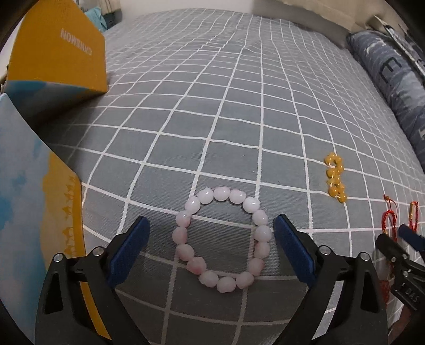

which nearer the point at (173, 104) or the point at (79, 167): the point at (79, 167)
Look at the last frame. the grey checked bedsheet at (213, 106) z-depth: 181 millimetres
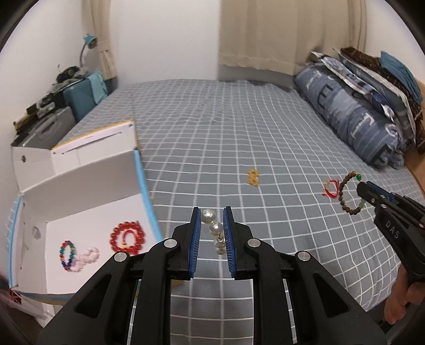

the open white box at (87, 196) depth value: 288 millimetres
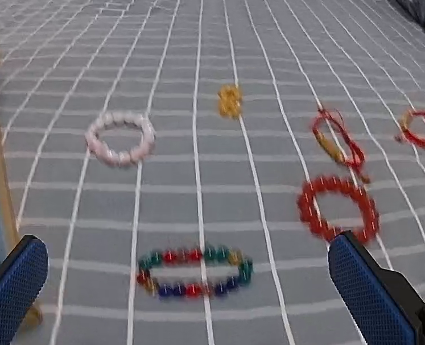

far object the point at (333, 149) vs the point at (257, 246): the point at (333, 149)
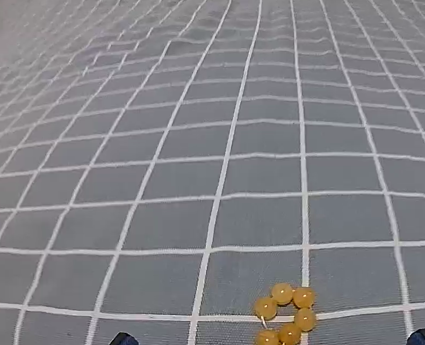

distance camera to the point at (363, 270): 143 millimetres
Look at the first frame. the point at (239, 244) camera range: 105 millimetres
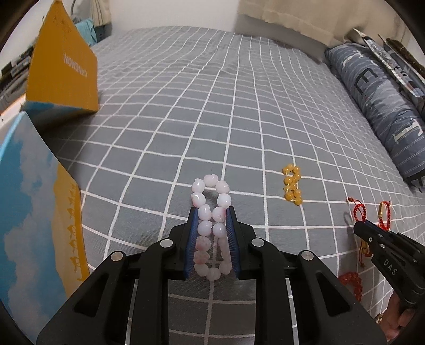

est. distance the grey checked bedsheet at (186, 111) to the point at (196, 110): 18 millimetres
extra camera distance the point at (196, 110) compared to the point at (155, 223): 116 millimetres
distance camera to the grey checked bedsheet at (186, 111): 251 millimetres
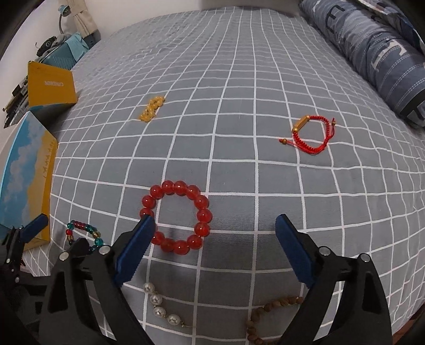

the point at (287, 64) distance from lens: 296 millimetres
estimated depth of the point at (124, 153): 192 millimetres
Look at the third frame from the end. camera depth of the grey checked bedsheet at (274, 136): 230 millimetres
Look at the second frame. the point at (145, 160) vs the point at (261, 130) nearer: the point at (145, 160)
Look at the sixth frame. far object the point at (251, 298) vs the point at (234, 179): the point at (234, 179)
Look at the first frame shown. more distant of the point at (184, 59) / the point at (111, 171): the point at (184, 59)
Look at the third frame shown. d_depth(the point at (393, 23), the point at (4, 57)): 255 millimetres
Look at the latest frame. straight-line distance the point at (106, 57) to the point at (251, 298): 956 millimetres
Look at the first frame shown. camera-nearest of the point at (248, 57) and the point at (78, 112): the point at (78, 112)
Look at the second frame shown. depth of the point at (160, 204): 340 millimetres
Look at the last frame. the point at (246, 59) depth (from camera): 316 millimetres
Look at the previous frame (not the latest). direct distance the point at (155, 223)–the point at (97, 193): 78 millimetres
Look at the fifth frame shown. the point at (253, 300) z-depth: 108 millimetres
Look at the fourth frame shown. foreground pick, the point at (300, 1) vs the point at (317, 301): the point at (317, 301)
